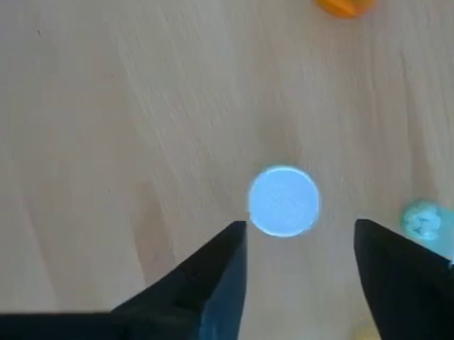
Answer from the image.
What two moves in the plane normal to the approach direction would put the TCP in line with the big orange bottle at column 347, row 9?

right 3.0 cm; up 7.4 cm

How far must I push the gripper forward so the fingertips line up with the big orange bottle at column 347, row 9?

9.0 cm

